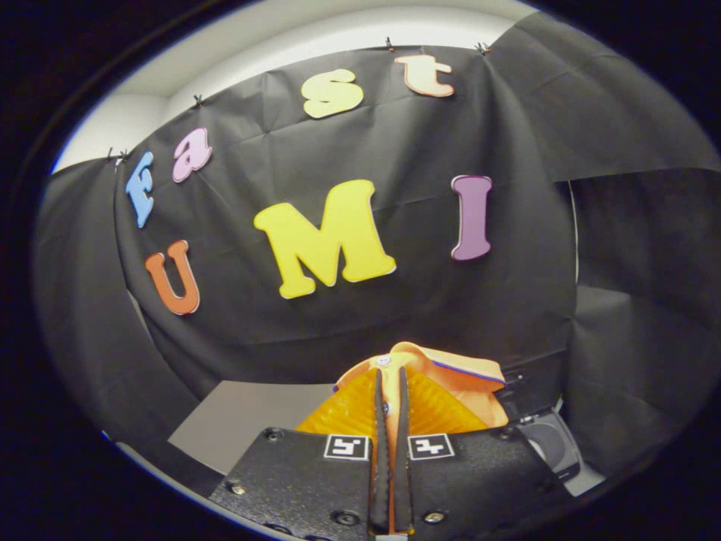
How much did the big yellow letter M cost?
The photo can't tell me that.
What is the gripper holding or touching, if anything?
An orange, fabric-like item, possibly a cap
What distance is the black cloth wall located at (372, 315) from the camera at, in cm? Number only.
74.4
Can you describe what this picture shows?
A fisheye view from a gripper shows colourful letters spelling "Fast UMI" on a black cloth backdrop, with an orange item between the gripper's fingers.
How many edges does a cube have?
Twelve
